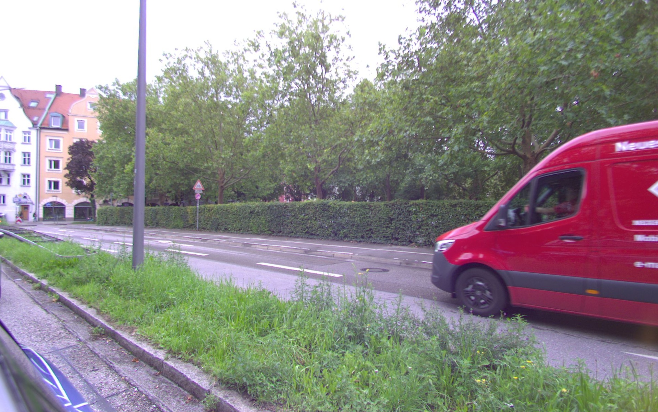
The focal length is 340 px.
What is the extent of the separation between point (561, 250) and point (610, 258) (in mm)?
466

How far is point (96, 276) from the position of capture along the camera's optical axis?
630 centimetres

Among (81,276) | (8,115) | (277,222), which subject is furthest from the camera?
(8,115)

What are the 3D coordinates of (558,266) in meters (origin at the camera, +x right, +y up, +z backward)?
(2.94, -0.75, -4.28)

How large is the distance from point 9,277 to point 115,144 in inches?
1269

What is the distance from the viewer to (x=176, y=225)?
27.1 m

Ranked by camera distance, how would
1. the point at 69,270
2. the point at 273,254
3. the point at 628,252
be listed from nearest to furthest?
1. the point at 628,252
2. the point at 69,270
3. the point at 273,254

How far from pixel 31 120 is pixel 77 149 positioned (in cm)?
1502

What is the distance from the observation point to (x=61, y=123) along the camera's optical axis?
198 ft

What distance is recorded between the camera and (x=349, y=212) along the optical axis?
16.0m

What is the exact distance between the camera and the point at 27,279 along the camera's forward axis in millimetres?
7231

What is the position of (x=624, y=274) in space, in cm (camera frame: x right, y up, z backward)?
(337, -76, -383)

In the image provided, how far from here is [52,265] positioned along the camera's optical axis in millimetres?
7728

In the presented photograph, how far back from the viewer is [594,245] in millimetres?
4039

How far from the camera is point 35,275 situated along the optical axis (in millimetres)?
7408

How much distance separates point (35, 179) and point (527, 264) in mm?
75281

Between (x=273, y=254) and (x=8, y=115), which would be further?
(x=8, y=115)

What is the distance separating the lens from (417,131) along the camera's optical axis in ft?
39.4

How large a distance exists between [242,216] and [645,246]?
19608 millimetres

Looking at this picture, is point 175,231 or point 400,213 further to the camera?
point 175,231

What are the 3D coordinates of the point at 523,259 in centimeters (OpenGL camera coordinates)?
(265, -70, -455)

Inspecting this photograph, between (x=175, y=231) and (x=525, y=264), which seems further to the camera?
(x=175, y=231)

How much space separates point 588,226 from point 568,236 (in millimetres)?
240
